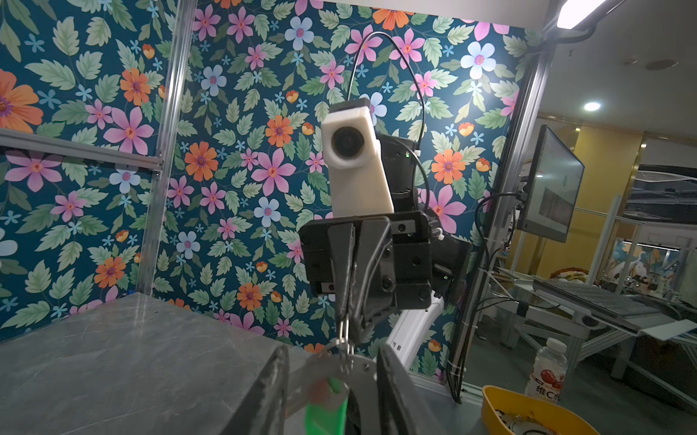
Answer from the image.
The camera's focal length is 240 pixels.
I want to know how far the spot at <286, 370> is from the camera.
8.6 cm

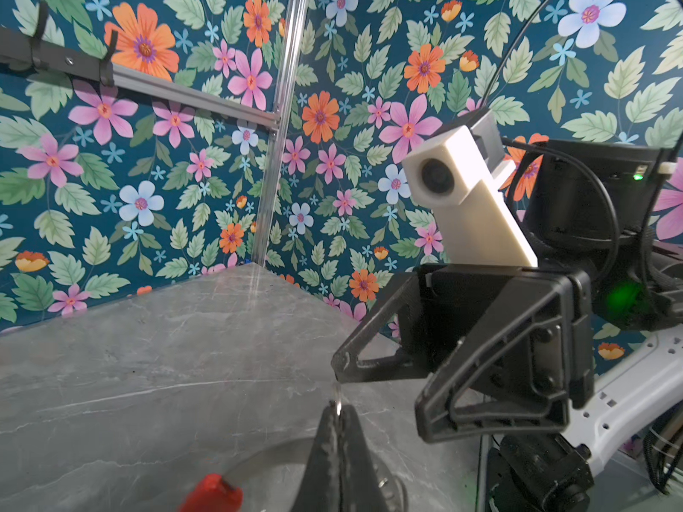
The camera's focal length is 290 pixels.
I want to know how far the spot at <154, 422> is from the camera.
38.6 cm

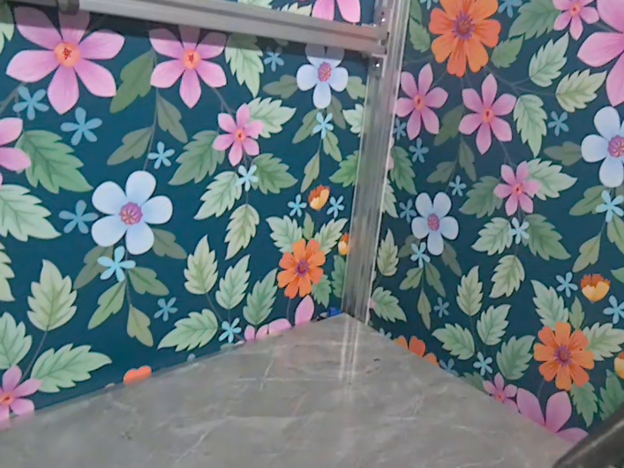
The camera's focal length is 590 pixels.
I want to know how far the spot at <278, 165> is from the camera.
84.8 cm

